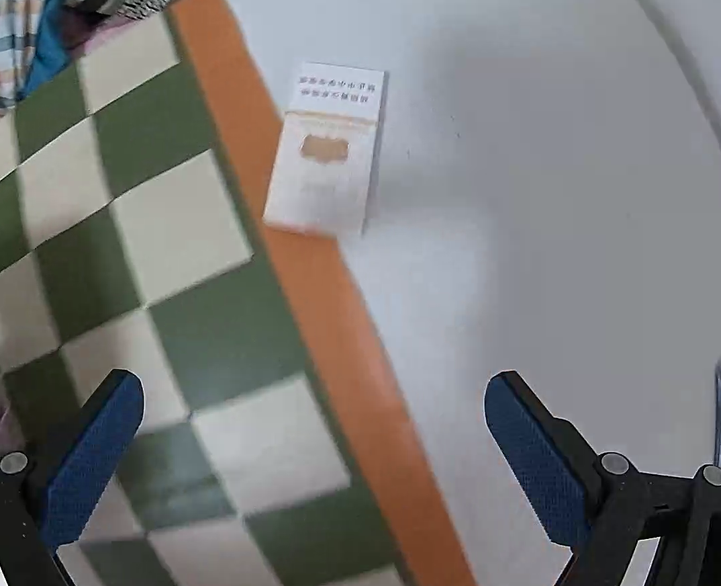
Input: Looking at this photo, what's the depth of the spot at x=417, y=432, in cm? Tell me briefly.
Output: Estimated at 24.5cm.
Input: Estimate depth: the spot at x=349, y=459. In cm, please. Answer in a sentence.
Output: The camera is 24.4cm from the spot at x=349, y=459.
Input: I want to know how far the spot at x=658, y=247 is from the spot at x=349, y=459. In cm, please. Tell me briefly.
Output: Just about 26.4cm.
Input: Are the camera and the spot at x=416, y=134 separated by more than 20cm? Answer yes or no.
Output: yes
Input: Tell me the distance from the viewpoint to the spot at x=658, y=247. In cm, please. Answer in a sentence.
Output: That's 25.0cm.
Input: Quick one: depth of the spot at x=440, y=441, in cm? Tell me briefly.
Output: 24.5cm.
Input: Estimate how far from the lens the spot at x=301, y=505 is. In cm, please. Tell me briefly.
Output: Approximately 24.3cm.
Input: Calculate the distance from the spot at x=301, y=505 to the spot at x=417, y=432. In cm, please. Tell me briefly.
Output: Straight line: 8.8cm.
